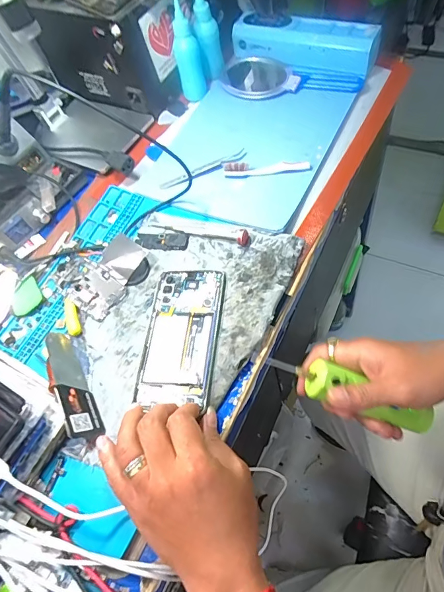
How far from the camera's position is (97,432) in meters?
0.366

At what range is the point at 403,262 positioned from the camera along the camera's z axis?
1.308 m

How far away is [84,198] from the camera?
53.5 centimetres

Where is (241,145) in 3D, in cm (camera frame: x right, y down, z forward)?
(2.7, -19.5, 52.1)

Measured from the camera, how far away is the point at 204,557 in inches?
10.76

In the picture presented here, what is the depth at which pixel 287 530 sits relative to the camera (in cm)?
96.0

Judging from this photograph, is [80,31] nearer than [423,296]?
Yes

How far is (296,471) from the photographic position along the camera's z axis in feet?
3.377

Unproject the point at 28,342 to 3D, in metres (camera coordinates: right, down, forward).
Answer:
(-0.207, 0.052, 0.438)

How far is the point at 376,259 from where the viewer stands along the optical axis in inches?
52.35

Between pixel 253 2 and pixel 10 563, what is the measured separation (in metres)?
0.966

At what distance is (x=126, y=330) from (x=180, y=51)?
385 mm

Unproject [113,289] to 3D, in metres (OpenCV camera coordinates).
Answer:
(-0.119, -0.006, 0.446)

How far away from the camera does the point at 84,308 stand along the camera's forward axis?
43.7 centimetres

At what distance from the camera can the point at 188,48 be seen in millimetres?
545

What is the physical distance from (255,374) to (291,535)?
0.797m

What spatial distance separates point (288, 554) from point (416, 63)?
2.341 meters

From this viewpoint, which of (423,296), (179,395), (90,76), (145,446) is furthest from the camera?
(423,296)

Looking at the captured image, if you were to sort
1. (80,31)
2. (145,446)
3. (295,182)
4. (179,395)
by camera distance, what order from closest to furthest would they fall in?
(145,446)
(179,395)
(295,182)
(80,31)

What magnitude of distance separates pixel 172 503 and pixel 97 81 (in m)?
0.581

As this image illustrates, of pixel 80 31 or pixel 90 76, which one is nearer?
pixel 80 31

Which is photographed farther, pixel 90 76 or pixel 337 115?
pixel 90 76

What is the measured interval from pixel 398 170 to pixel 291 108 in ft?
4.033
